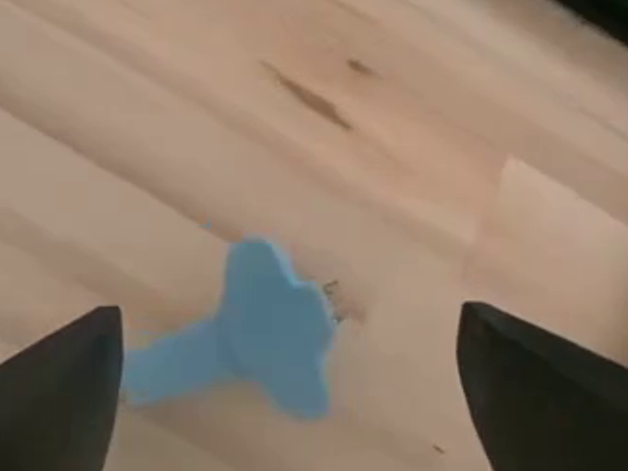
Q1. Identify the one closer to the camera: the point at x=613, y=397 or the point at x=138, y=62. Tell me briefly.
A1. The point at x=613, y=397, it seems.

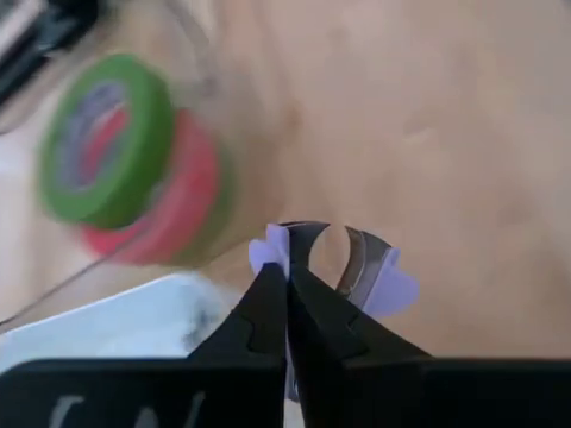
Q2. Identify the one closer to the camera: the point at x=49, y=163 or the point at x=421, y=287. Tell me briefly.
A2. The point at x=421, y=287, it seems.

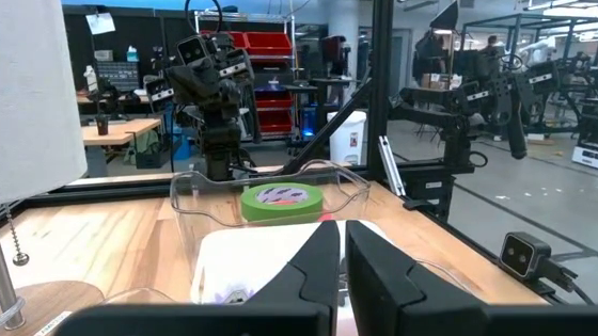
Q3. Identify the one closer to the camera: the point at x=234, y=136 or the point at x=313, y=17. Tell me briefly.
A3. The point at x=234, y=136, it seems.

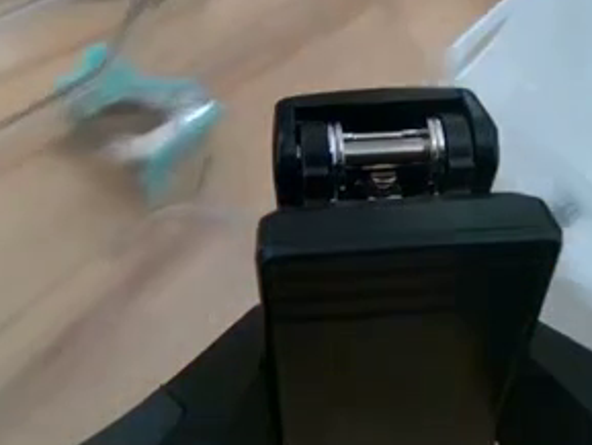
Q4. Identify the one closer to the camera: the point at x=341, y=226 or the point at x=48, y=320. Tell me briefly.
A4. The point at x=341, y=226, it seems.

